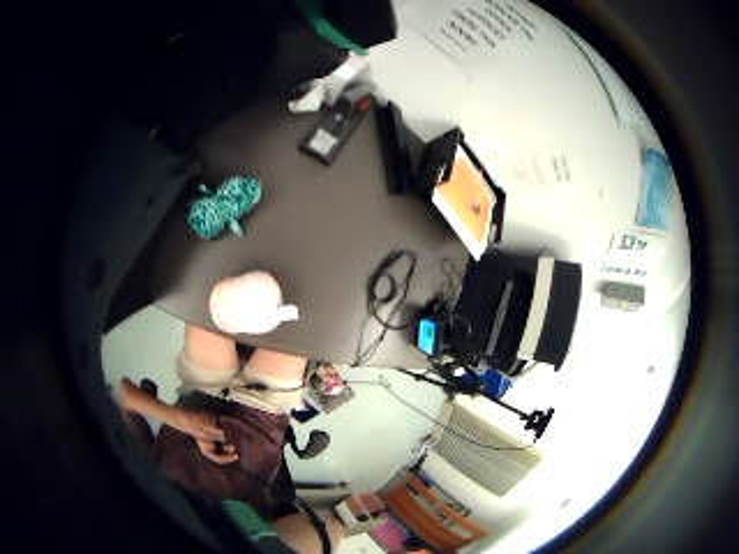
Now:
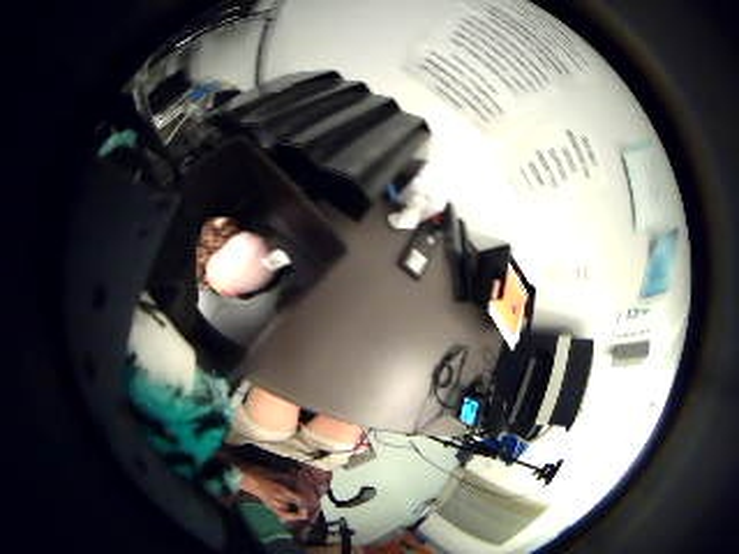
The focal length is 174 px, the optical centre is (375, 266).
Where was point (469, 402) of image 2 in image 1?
[427, 325]
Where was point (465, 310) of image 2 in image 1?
[406, 206]
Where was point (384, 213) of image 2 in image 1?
[283, 102]
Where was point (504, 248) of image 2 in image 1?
[453, 131]
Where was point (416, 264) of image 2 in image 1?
[324, 145]
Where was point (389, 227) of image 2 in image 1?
[289, 114]
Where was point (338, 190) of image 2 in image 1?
out of view
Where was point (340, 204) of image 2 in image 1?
[206, 92]
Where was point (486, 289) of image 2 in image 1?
[429, 176]
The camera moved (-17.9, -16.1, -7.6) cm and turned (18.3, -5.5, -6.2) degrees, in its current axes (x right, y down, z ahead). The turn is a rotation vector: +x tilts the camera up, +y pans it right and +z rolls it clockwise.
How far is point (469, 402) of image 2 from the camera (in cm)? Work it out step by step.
Match in image 1: (427, 325)
Lens distortion: too large to triangulate
Depth ≈ 51.5 cm
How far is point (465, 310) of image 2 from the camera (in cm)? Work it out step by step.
Match in image 1: (406, 206)
Lens distortion: too large to triangulate
Depth ≈ 58.6 cm
